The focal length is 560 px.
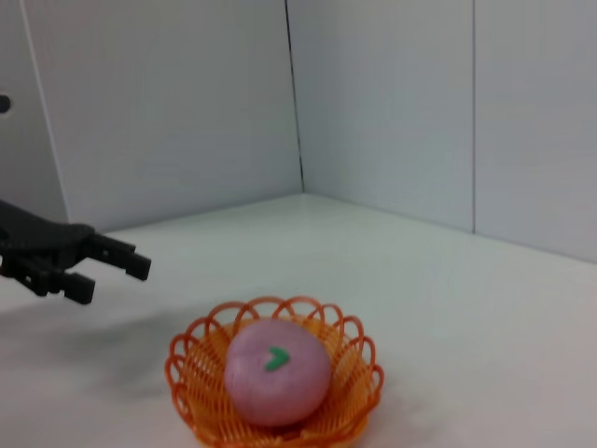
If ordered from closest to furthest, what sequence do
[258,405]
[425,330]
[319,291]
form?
[258,405] < [425,330] < [319,291]

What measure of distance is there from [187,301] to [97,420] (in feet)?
0.634

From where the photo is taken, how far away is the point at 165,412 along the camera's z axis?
1.229 feet

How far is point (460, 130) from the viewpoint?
0.682 m

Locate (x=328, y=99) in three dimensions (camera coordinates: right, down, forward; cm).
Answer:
(3.9, -20.1, 90.2)

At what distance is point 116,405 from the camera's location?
389 mm

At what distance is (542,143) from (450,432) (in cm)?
36.8

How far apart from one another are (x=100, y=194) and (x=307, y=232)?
325 mm

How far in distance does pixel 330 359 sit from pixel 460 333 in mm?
121

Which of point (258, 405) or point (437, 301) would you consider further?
point (437, 301)

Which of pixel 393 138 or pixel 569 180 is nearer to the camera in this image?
pixel 569 180

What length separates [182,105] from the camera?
0.876 m

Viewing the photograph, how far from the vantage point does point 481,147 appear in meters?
0.658

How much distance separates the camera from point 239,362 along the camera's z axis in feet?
1.107

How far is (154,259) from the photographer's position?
701mm

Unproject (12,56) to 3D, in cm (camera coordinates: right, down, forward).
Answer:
(-38.8, -22.5, 75.8)

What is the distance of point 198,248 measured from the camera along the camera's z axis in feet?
2.410

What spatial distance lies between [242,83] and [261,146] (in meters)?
0.108

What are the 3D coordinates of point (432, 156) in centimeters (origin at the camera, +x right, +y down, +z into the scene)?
(16.5, -8.9, 73.2)

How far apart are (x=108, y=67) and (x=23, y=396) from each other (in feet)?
1.760

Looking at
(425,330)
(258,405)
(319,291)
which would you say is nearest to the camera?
(258,405)

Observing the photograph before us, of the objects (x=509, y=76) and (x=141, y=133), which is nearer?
(x=509, y=76)

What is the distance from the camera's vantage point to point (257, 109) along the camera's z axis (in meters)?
0.943
